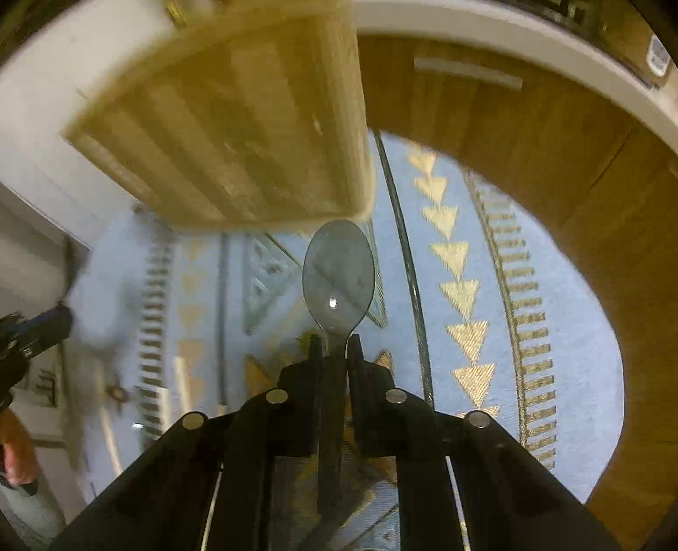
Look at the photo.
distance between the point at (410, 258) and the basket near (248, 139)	12.1 cm.
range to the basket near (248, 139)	10.4 cm.
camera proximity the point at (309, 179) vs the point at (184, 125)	The point at (184, 125).
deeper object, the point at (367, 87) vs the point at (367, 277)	The point at (367, 87).
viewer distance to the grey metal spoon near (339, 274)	12.1 cm.
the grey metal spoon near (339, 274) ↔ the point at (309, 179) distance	5.3 cm.
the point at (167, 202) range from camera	15.8 cm.
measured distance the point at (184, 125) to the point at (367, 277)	11.0 cm.
